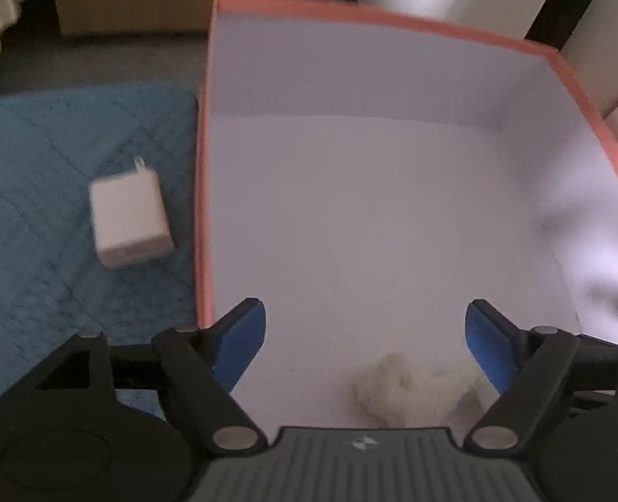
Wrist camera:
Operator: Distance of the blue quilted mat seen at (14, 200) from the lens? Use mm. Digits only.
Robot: 282
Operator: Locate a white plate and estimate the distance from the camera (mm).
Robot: not in view
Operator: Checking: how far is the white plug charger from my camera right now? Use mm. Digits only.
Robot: 263
